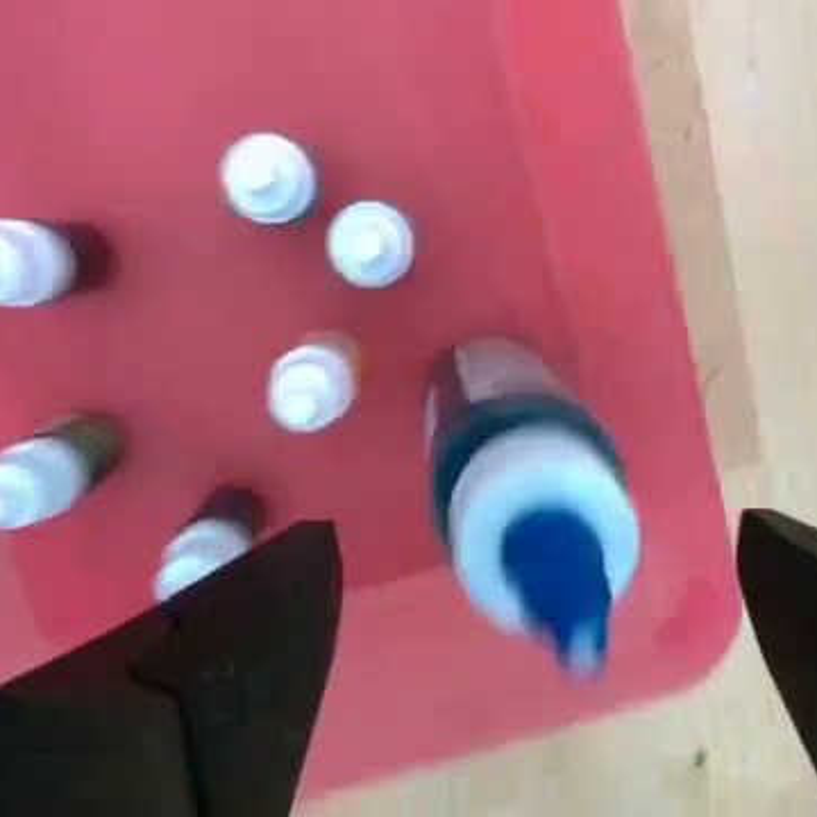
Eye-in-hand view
(1) How would you describe where the bigger blue-tipped bottle at 527,511 is, relative to the fingers, on all three gripper axes?
Solution: left by 0.3 centimetres, up by 0.5 centimetres, back by 0.1 centimetres
